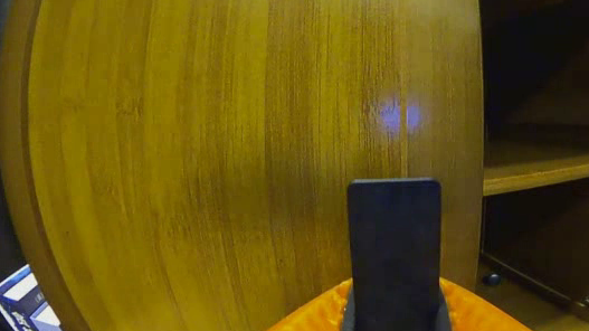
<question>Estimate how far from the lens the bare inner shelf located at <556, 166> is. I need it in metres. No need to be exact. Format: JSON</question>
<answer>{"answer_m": 0.23}</answer>
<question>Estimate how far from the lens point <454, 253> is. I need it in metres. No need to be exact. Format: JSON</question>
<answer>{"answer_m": 0.14}</answer>
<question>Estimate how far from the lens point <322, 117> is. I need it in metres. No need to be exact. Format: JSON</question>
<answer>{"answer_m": 0.15}</answer>
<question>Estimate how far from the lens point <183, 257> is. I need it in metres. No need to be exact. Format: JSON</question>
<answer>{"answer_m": 0.17}</answer>
